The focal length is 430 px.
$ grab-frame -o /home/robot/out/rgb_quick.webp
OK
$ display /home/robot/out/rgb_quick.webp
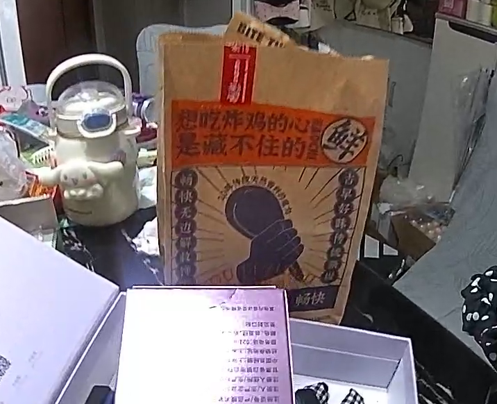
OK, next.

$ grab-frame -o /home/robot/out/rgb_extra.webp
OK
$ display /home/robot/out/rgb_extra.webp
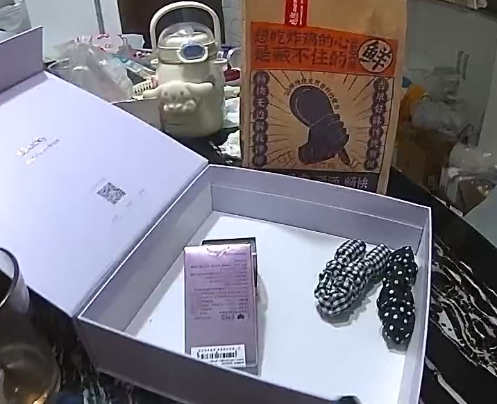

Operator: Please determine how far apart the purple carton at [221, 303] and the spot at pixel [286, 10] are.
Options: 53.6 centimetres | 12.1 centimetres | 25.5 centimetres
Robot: 25.5 centimetres
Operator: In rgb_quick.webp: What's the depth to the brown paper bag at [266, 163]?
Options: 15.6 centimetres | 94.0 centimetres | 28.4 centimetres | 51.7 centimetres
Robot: 28.4 centimetres
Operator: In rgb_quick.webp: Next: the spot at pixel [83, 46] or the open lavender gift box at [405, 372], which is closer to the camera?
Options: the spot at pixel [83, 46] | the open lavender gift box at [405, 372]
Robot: the open lavender gift box at [405, 372]
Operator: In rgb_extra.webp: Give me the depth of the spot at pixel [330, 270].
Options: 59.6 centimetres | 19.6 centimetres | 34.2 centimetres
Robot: 34.2 centimetres
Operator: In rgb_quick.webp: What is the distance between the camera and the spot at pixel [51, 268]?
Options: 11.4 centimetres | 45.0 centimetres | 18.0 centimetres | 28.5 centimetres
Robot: 28.5 centimetres
